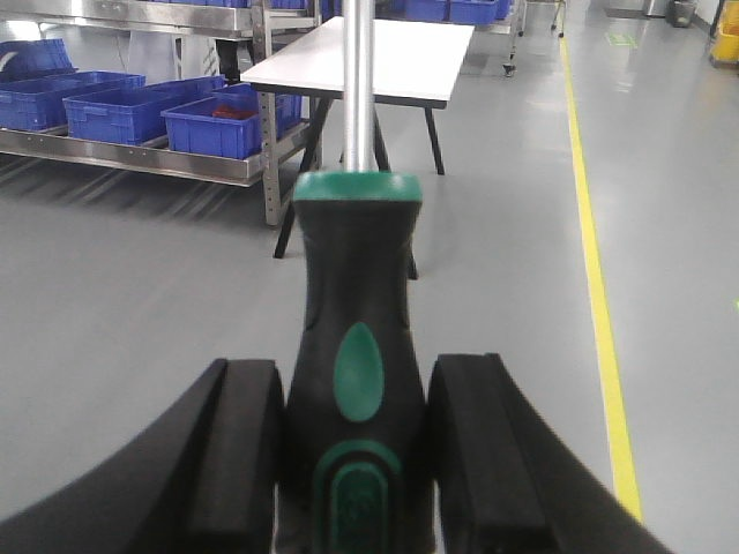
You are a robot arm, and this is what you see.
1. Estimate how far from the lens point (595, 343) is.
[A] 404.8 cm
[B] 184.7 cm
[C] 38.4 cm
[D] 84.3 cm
B
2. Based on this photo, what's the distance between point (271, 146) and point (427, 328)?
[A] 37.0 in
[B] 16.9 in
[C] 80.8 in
A
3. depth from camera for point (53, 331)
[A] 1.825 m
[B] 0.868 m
A
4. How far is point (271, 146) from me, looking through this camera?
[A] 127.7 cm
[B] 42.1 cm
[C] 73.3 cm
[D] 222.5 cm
D
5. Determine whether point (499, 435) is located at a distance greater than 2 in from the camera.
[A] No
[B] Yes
B
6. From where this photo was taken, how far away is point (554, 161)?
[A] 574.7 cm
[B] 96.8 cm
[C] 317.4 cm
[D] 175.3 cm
C
